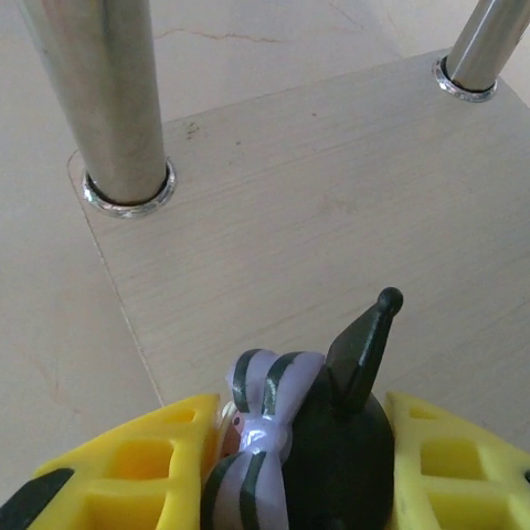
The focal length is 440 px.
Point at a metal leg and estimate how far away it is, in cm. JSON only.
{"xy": [466, 74], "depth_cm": 19.4}
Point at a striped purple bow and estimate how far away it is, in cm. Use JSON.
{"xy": [243, 491], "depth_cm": 5.9}
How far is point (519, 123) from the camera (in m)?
0.196
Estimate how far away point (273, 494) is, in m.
0.059
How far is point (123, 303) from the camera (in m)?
0.132
